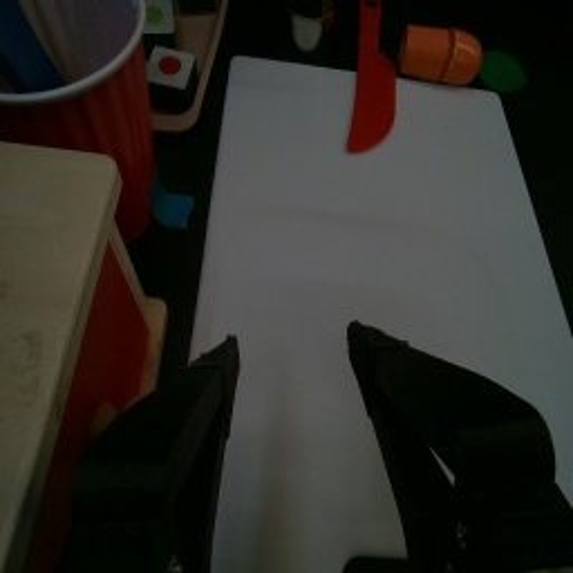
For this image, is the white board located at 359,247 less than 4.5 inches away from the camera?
Nope.
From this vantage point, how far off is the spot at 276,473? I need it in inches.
7.7 inches.
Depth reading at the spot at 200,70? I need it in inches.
12.5 inches.
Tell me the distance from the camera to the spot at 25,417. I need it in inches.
4.0 inches.
